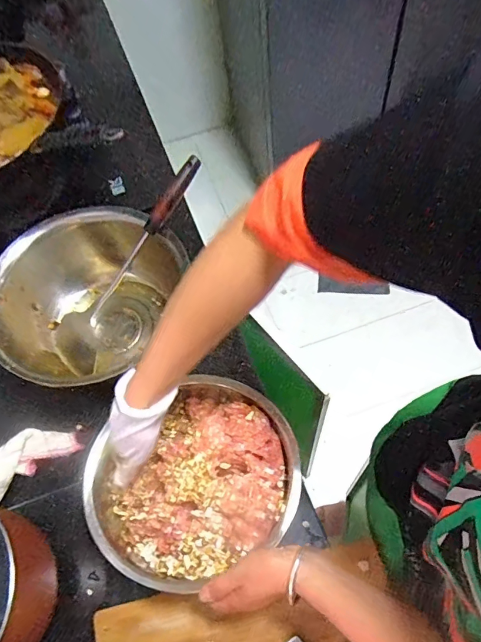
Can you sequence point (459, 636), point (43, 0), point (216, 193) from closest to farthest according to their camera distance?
point (459, 636)
point (43, 0)
point (216, 193)

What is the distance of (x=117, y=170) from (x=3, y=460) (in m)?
0.566

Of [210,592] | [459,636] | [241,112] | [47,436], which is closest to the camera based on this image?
[459,636]

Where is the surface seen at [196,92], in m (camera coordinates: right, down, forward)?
(-0.147, -0.775, 1.772)

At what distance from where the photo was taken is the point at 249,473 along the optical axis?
1.621 ft

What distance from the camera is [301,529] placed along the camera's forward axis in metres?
0.518

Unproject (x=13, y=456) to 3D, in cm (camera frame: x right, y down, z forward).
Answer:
(-32.0, 20.1, 60.9)

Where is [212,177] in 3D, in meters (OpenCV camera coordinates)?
(-0.103, -0.531, 1.906)

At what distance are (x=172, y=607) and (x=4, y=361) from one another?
379 millimetres

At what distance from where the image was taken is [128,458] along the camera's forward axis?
454 millimetres

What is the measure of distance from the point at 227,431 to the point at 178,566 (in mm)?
159

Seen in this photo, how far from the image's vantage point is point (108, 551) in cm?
45.6

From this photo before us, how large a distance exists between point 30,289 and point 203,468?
1.396 ft

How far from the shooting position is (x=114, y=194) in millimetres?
905

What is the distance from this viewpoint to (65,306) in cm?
74.4

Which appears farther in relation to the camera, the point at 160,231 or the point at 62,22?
the point at 62,22

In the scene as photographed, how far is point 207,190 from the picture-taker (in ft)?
6.313

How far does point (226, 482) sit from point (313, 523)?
14.5cm

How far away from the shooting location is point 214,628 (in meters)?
0.461

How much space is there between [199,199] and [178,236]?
1328 mm

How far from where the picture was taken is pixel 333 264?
0.319 m

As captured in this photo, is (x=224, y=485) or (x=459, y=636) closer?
(x=459, y=636)

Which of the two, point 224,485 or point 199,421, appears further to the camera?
point 199,421
